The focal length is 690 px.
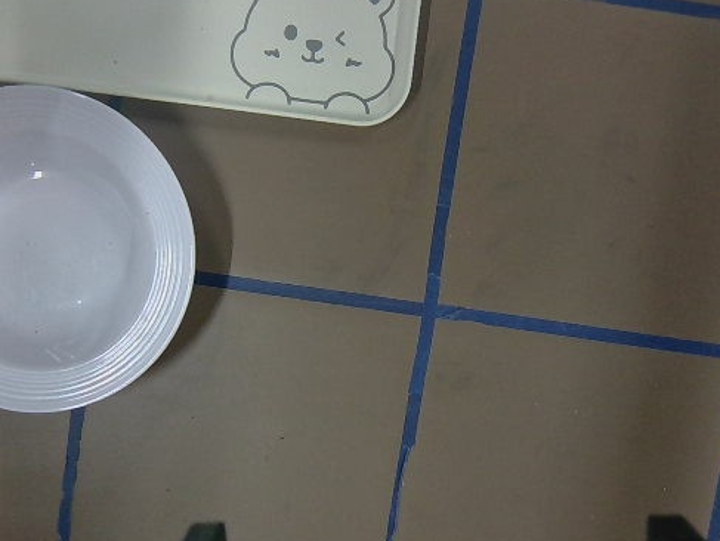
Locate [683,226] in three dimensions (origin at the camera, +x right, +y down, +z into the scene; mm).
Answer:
(234, -32, 491)

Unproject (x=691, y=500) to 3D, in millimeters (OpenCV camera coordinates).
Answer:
(248, 173, 504)

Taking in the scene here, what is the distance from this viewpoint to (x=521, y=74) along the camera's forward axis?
1.600ft

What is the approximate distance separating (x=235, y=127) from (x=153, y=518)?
0.297 meters

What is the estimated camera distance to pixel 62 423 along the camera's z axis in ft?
1.696

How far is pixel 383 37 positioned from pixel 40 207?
0.893ft

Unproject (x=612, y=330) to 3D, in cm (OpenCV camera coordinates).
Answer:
(18.5, 4.4, 49.8)

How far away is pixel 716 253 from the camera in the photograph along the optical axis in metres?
0.491

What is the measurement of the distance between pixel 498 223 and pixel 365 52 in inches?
6.06

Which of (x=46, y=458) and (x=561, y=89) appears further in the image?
(x=46, y=458)

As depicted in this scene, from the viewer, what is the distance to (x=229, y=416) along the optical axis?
1.678 feet

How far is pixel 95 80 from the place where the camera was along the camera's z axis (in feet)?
1.628

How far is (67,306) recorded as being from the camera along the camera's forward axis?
504 mm

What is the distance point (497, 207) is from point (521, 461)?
7.47 inches

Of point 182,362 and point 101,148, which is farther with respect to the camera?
point 182,362

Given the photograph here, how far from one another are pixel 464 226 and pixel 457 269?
3.1 centimetres

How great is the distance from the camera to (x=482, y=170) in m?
0.493

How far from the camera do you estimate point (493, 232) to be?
1.627 ft

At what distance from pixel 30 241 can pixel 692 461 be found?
0.511m

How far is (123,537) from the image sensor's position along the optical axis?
0.521 m

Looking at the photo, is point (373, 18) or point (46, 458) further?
point (46, 458)
